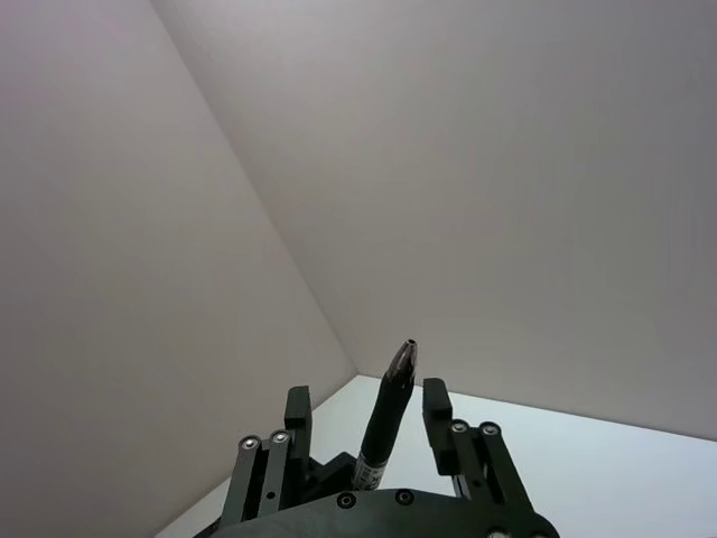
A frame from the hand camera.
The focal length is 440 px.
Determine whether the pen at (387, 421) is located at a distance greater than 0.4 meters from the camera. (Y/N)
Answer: N
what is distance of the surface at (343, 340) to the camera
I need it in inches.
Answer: 39.7 inches
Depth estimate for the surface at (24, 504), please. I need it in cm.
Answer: 71.1 centimeters
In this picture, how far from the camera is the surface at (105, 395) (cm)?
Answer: 77.5 centimeters
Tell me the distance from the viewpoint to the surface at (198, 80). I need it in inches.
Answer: 34.1 inches
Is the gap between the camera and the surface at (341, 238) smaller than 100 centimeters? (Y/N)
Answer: Y
